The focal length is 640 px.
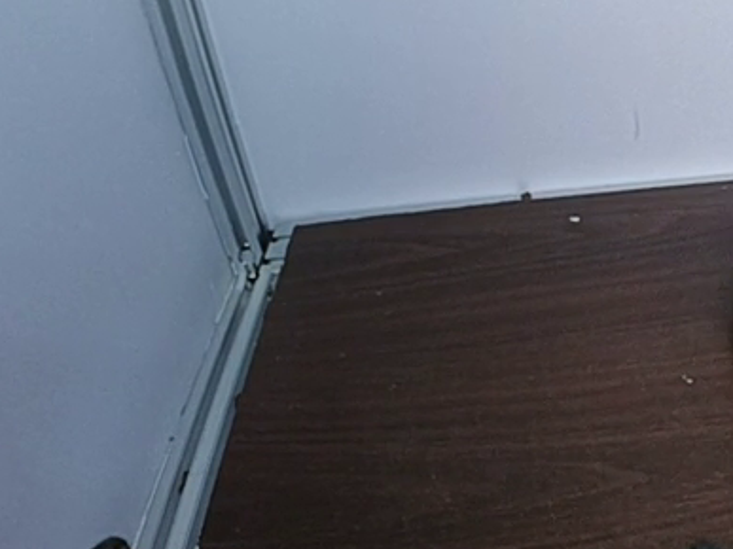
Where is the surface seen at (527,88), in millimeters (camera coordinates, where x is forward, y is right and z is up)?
(429, 113, 132)

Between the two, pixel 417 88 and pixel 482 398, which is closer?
pixel 482 398

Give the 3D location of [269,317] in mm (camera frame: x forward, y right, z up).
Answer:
(395, -60, -27)

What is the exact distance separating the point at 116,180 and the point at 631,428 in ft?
0.99

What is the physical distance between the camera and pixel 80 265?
302 millimetres

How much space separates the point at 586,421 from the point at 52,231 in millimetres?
268

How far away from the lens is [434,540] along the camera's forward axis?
0.25 meters

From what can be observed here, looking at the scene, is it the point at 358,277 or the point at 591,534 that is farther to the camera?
the point at 358,277

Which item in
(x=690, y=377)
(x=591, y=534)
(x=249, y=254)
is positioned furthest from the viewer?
(x=249, y=254)

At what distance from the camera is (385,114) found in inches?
17.80

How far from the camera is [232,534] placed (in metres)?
0.27

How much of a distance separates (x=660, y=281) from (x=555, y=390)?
0.350 ft

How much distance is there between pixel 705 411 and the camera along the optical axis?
0.875 feet

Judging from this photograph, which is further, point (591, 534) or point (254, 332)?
point (254, 332)

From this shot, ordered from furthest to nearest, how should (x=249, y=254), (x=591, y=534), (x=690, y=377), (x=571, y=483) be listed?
1. (x=249, y=254)
2. (x=690, y=377)
3. (x=571, y=483)
4. (x=591, y=534)

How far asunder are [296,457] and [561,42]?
0.32 m

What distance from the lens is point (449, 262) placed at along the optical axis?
1.324 feet

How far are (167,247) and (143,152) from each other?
0.06 metres

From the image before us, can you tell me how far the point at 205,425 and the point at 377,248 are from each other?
165mm

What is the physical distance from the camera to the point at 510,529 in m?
0.24

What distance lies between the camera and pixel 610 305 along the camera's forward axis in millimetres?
339

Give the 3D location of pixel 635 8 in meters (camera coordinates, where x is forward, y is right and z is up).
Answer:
(0.385, 0.183, 0.183)

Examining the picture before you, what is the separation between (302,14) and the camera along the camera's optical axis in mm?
413
